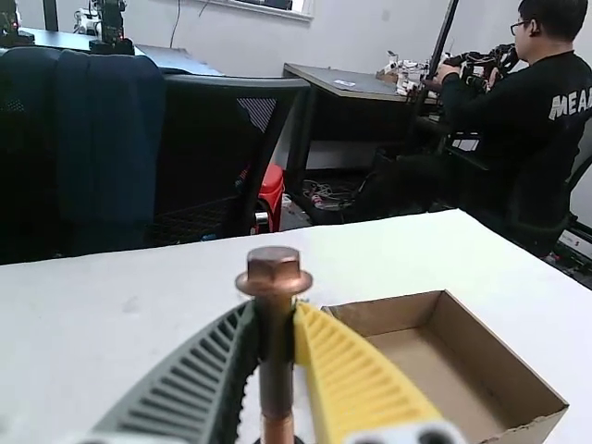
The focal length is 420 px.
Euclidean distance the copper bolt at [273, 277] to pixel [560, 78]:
161.4 centimetres
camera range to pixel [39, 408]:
32.2 centimetres
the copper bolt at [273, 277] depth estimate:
11.2 centimetres
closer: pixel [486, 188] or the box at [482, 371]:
the box at [482, 371]
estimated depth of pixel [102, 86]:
52.5 centimetres
